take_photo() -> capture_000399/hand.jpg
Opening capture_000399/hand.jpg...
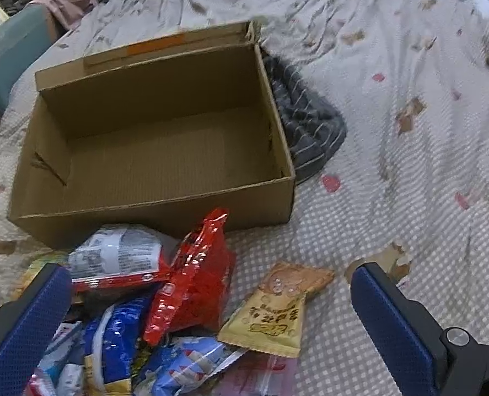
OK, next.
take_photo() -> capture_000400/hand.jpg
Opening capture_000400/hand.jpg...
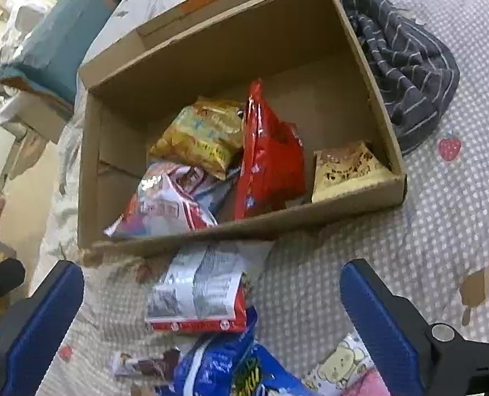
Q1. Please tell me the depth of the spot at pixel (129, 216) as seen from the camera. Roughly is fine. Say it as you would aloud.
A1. two hundred ninety-nine millimetres

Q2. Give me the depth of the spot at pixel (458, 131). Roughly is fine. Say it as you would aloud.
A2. two hundred forty-nine millimetres

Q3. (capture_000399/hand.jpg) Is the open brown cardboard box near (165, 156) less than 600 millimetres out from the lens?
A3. yes

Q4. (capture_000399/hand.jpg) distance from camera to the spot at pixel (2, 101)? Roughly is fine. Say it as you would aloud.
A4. five hundred eighty millimetres

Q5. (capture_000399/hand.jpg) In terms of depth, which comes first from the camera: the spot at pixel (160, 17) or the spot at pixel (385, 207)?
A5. the spot at pixel (385, 207)

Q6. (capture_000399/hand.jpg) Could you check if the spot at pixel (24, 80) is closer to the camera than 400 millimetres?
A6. no

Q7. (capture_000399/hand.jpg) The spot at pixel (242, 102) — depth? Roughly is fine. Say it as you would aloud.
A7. four hundred thirty-seven millimetres

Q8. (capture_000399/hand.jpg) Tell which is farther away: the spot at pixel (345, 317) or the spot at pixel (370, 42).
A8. the spot at pixel (370, 42)

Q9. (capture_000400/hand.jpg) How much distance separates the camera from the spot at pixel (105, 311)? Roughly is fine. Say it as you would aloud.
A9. three hundred thirty-three millimetres

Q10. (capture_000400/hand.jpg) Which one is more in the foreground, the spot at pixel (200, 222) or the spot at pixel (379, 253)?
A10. the spot at pixel (379, 253)

